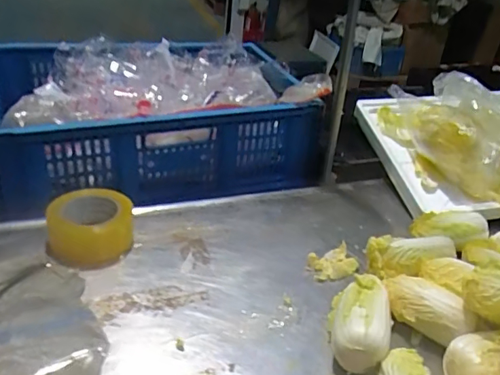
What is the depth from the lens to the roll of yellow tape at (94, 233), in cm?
74.7
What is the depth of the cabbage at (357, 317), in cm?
65.4
